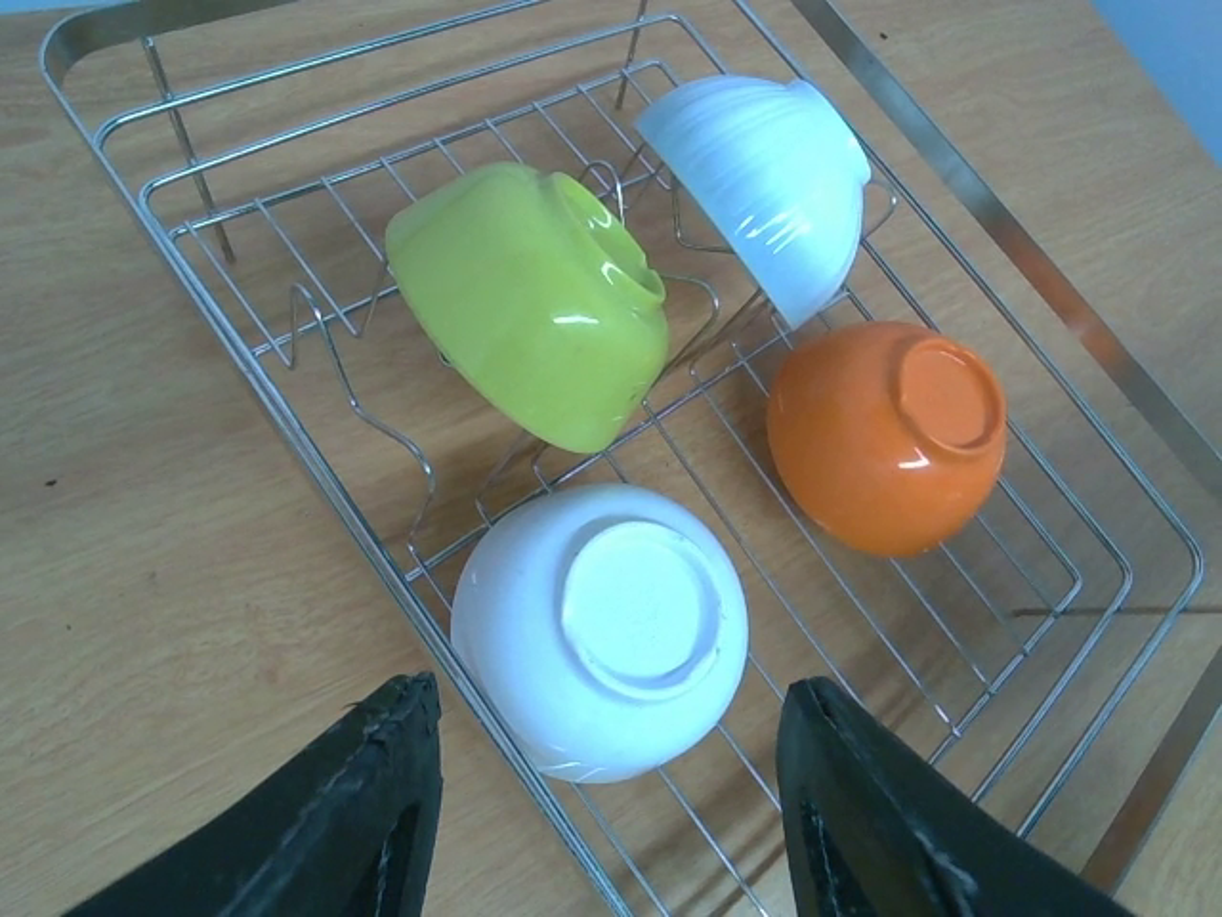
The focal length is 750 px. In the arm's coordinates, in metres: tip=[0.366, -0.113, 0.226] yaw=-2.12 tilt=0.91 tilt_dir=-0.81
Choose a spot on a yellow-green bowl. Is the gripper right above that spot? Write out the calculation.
Yellow-green bowl: pixel (527, 285)
Going straight down, the gripper lands at: (436, 757)
Offset right in the picture ≈ 0.002 m
Offset up in the picture ≈ 0.133 m
Picture right, in the arm's axes = (cos(yaw), sin(yaw)) = (cos(-2.12), sin(-2.12)) = (-0.522, -0.853)
Picture up, in the arm's axes = (-sin(yaw), cos(yaw)) = (0.853, -0.522)
Move = offset right * picture right + offset up * picture up = 0.002 * (-0.522, -0.853) + 0.133 * (0.853, -0.522) = (0.112, -0.071) m
New position = tip + move = (0.366, -0.113) + (0.112, -0.071) = (0.478, -0.184) m
Distance to move = sqrt(0.112^2 + (-0.071)^2) = 0.133 m
Lined up (within 0.02 m)? 0.133 >= 0.02, so no
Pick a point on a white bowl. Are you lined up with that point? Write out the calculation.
White bowl: pixel (600, 619)
Going straight down, the gripper lands at: (436, 757)
Offset right in the picture ≈ 0.040 m
Offset up in the picture ≈ 0.041 m
Picture right, in the arm's axes = (cos(yaw), sin(yaw)) = (cos(-2.12), sin(-2.12)) = (-0.522, -0.853)
Picture up, in the arm's axes = (-sin(yaw), cos(yaw)) = (0.853, -0.522)
Move = offset right * picture right + offset up * picture up = 0.040 * (-0.522, -0.853) + 0.041 * (0.853, -0.522) = (0.014, -0.056) m
New position = tip + move = (0.366, -0.113) + (0.014, -0.056) = (0.380, -0.169) m
Distance to move = sqrt(0.014^2 + (-0.056)^2) = 0.058 m
Lined up (within 0.02 m)? 0.058 >= 0.02, so no
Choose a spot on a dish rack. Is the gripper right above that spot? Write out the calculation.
Dish rack: pixel (264, 176)
Going straight down, the gripper lands at: (436, 757)
Offset right in the picture ≈ -0.108 m
Offset up in the picture ≈ 0.252 m
Picture right, in the arm's axes = (cos(yaw), sin(yaw)) = (cos(-2.12), sin(-2.12)) = (-0.522, -0.853)
Picture up, in the arm's axes = (-sin(yaw), cos(yaw)) = (0.853, -0.522)
Move = offset right * picture right + offset up * picture up = -0.108 * (-0.522, -0.853) + 0.252 * (0.853, -0.522) = (0.271, -0.039) m
New position = tip + move = (0.366, -0.113) + (0.271, -0.039) = (0.637, -0.152) m
Distance to move = sqrt(0.271^2 + (-0.039)^2) = 0.274 m
Lined up (within 0.02 m)? 0.274 >= 0.02, so no
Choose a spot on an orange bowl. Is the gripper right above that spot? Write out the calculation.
Orange bowl: pixel (884, 409)
Going straight down, the gripper lands at: (436, 757)
Offset right in the picture ≈ 0.162 m
Offset up in the picture ≈ 0.137 m
Picture right, in the arm's axes = (cos(yaw), sin(yaw)) = (cos(-2.12), sin(-2.12)) = (-0.522, -0.853)
Picture up, in the arm's axes = (-sin(yaw), cos(yaw)) = (0.853, -0.522)
Move = offset right * picture right + offset up * picture up = 0.162 * (-0.522, -0.853) + 0.137 * (0.853, -0.522) = (0.032, -0.210) m
New position = tip + move = (0.366, -0.113) + (0.032, -0.210) = (0.398, -0.323) m
Distance to move = sqrt(0.032^2 + (-0.210)^2) = 0.212 m
Lined up (within 0.02 m)? 0.212 >= 0.02, so no
